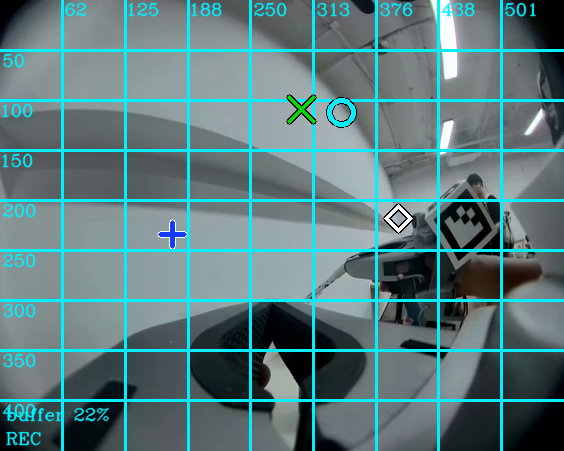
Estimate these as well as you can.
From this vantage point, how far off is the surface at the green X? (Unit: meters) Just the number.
0.59
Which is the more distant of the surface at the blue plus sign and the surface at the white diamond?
surface at the white diamond
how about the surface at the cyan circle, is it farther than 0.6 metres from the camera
yes
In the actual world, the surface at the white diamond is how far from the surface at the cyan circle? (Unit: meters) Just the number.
3.51
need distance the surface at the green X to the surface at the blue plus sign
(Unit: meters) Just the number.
0.74
